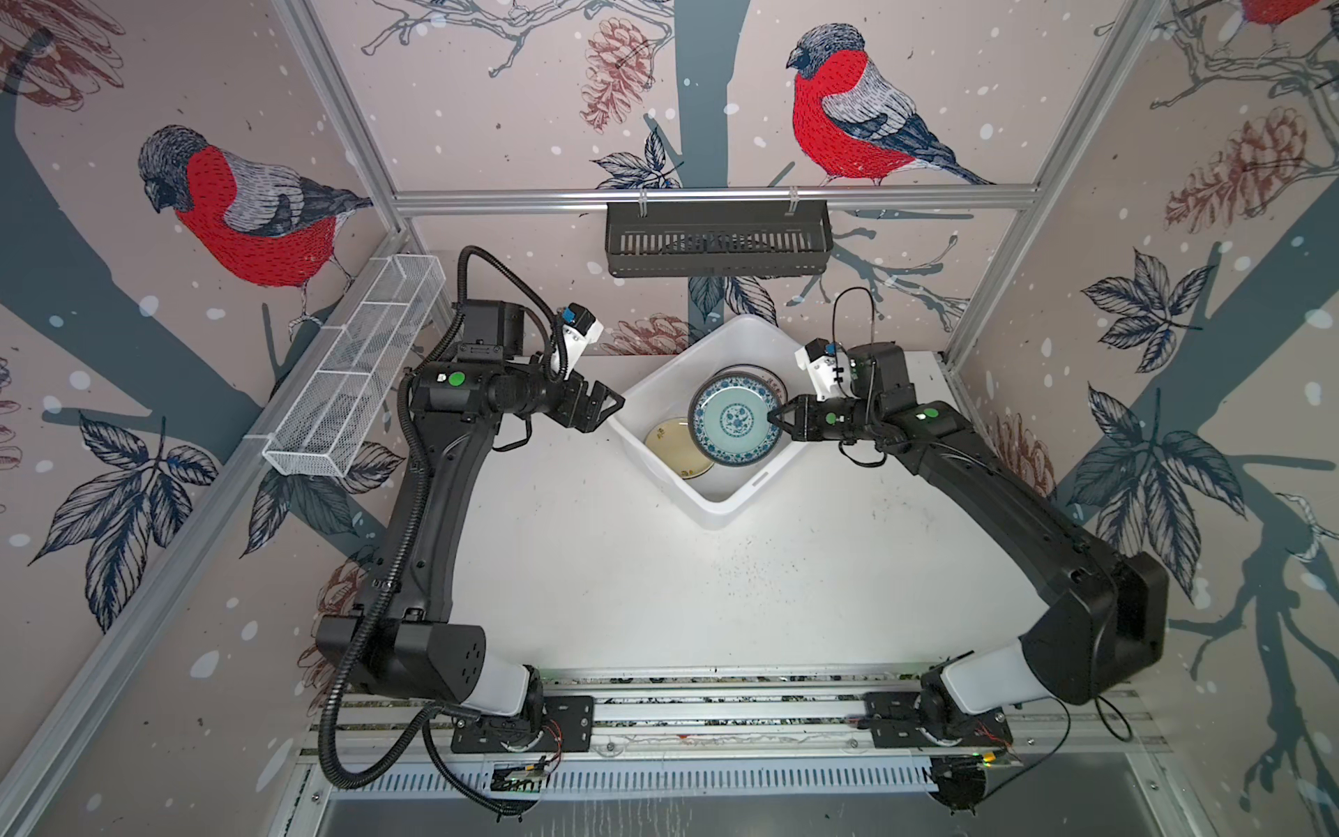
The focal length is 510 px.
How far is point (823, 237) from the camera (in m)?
0.936
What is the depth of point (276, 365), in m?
0.712
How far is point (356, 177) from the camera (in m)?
0.883
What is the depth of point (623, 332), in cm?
122.3
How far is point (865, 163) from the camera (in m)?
0.929
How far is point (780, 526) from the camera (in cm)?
96.1
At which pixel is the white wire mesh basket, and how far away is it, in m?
(330, 422), 0.725 m
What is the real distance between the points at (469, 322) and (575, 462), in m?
0.532
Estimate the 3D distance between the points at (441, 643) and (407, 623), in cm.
3.2
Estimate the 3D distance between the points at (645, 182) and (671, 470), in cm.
54.0
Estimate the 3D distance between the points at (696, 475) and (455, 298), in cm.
67.6
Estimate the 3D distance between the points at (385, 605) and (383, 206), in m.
0.808
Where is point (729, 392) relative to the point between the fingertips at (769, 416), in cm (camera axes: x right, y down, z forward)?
-6.3, -3.9, 1.0
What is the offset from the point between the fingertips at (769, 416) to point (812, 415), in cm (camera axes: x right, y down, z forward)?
4.5, -0.4, -9.4
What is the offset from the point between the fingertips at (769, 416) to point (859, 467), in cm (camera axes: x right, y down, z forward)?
10.5, 6.7, -10.6
